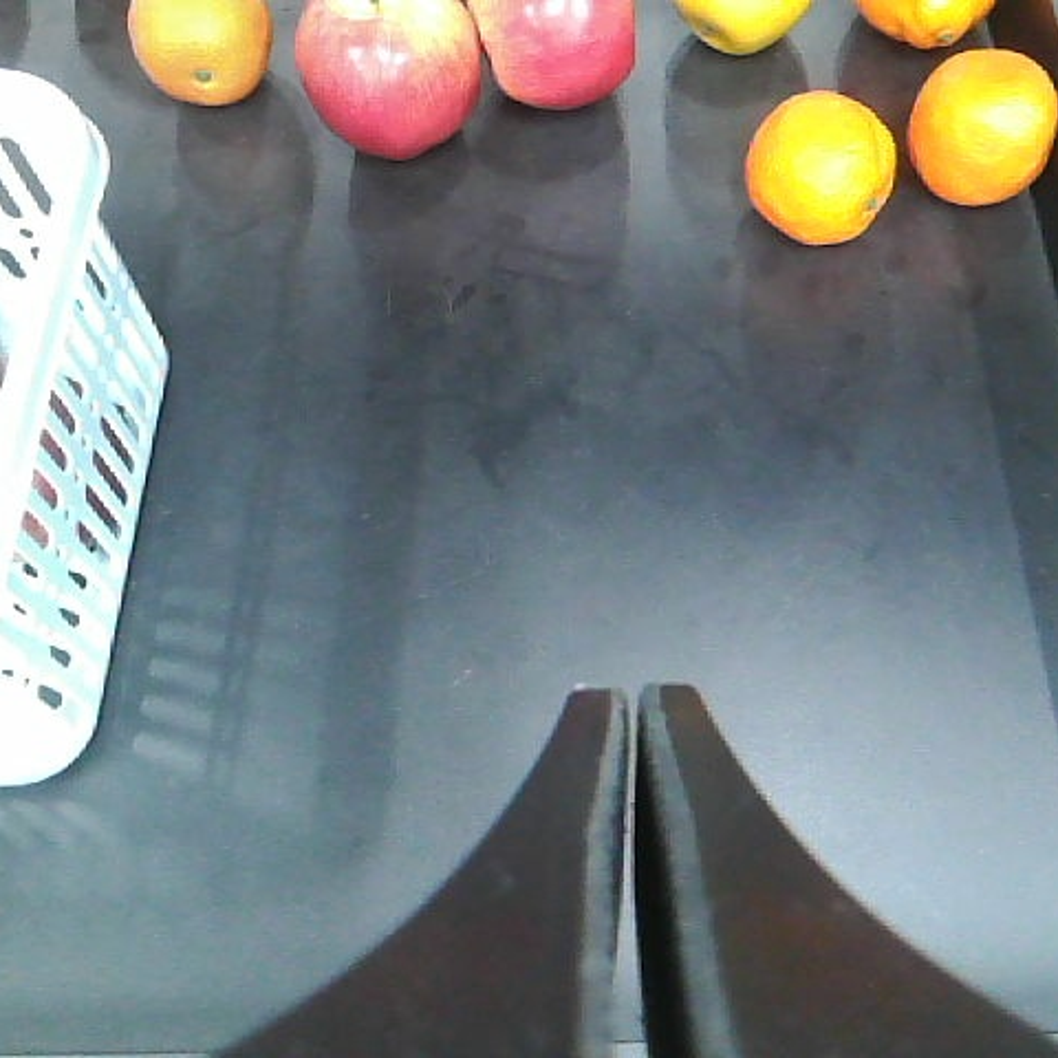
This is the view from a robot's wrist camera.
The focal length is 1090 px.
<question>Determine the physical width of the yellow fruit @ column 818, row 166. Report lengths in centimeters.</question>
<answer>7.4 cm, roughly.</answer>
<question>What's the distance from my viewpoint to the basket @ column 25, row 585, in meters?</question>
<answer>That's 0.398 m.</answer>
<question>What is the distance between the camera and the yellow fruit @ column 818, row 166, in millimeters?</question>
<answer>Approximately 537 mm.</answer>
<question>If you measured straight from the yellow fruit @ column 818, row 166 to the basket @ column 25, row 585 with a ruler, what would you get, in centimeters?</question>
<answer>approx 39.2 cm</answer>
